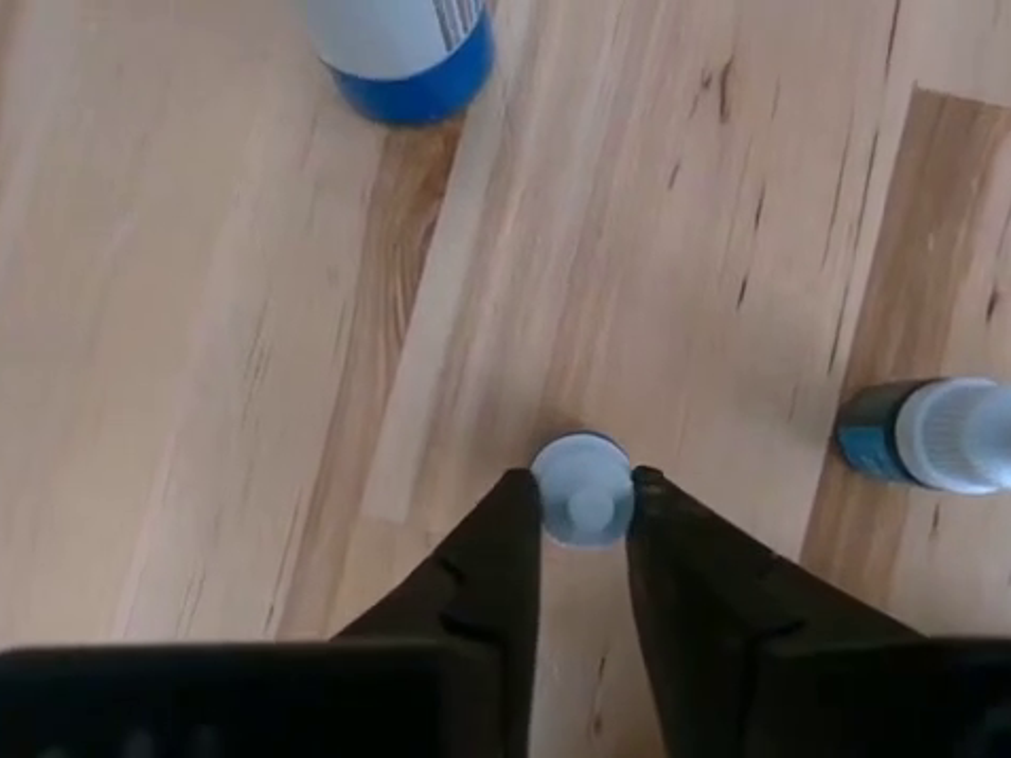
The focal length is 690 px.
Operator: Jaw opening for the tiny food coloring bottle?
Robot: around 1.3 cm
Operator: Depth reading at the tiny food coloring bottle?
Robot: around 9.2 cm
